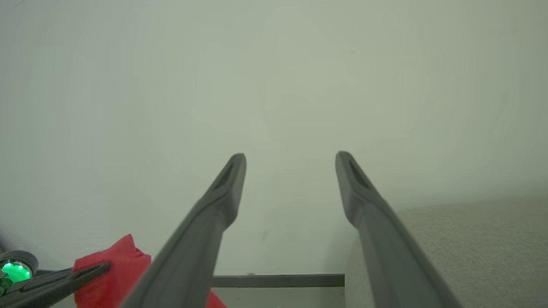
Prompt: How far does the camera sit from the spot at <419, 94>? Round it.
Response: 38 cm

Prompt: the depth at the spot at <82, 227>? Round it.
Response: 68 cm

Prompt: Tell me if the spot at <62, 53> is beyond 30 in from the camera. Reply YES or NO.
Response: NO

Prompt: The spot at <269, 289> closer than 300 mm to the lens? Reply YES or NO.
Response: NO

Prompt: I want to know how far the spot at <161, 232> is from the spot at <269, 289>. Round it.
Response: 35 cm

